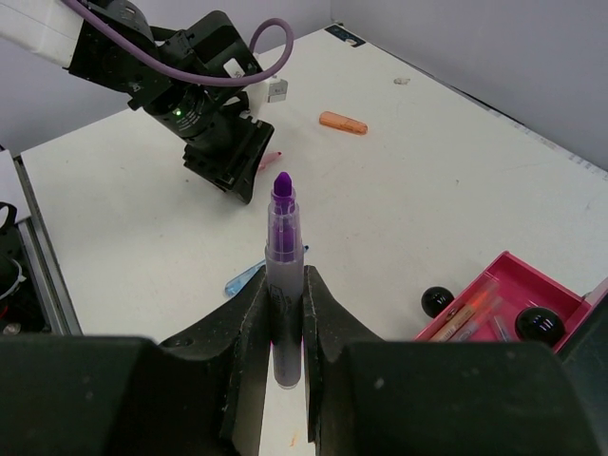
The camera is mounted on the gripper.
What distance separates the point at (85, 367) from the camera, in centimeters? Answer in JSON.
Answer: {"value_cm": 3.3}
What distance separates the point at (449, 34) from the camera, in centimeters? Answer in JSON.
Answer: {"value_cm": 66.7}
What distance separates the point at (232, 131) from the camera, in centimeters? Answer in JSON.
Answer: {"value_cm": 43.4}
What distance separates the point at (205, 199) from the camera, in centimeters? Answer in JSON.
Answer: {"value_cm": 55.3}
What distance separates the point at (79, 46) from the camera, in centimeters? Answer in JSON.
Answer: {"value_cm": 29.0}
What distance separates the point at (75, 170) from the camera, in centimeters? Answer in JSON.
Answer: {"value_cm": 60.7}
